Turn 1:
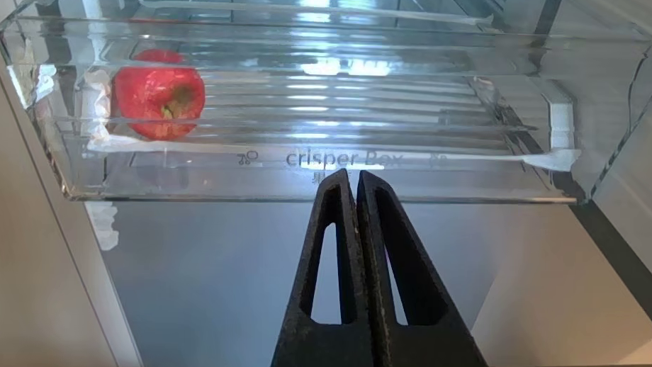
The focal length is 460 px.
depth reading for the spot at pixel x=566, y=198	43.7 cm.
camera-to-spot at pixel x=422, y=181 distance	39.4 cm.
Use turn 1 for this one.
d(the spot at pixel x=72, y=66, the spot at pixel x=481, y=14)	52.7 cm.
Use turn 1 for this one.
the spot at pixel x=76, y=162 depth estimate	35.6 cm.
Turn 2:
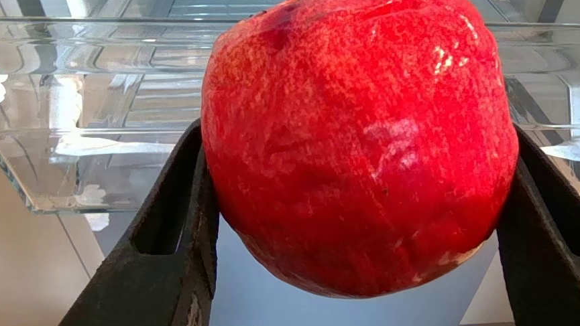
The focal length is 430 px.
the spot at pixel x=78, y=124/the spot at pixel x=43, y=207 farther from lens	The spot at pixel x=43, y=207.
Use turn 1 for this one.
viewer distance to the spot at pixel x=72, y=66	31.1 cm.
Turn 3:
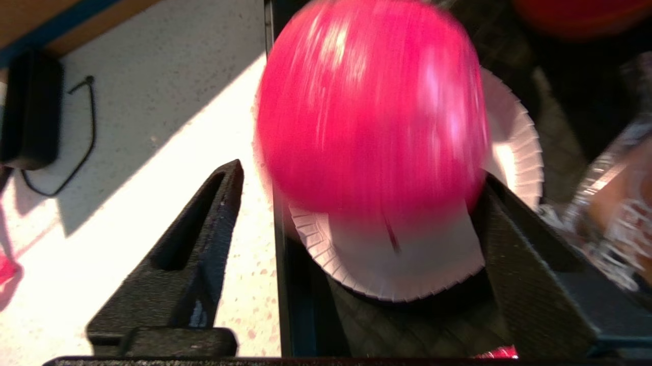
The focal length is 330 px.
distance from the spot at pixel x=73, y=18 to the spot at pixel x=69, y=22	0.5 cm.
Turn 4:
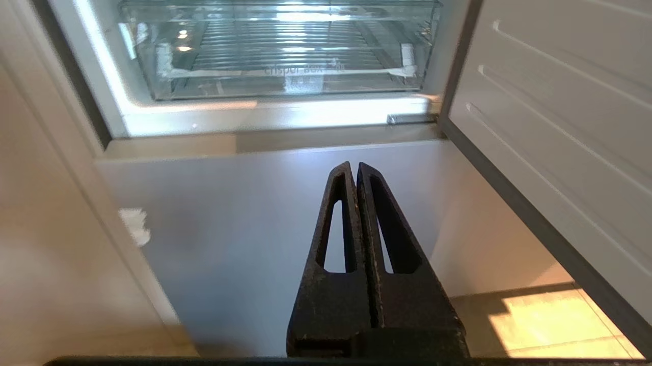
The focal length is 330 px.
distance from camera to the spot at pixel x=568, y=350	108.1 cm.
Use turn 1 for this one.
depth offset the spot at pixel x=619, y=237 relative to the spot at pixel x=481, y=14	-23.1 cm.
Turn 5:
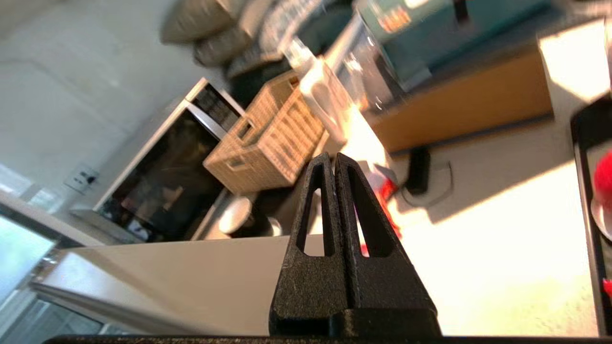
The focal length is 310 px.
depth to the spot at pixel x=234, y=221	75.1 cm.
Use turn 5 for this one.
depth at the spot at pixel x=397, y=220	53.4 cm.
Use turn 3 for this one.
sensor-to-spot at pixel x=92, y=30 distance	27.5 cm.
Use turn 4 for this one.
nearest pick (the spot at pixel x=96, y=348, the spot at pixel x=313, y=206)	The spot at pixel x=313, y=206.
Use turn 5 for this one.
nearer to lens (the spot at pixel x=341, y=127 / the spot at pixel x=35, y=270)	The spot at pixel x=35, y=270.
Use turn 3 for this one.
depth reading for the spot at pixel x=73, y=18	26.2 cm.
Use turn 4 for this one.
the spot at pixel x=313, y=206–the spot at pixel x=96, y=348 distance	85.3 cm.
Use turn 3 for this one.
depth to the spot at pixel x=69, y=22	26.4 cm.
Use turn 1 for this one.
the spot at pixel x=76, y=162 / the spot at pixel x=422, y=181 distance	28.4 cm.
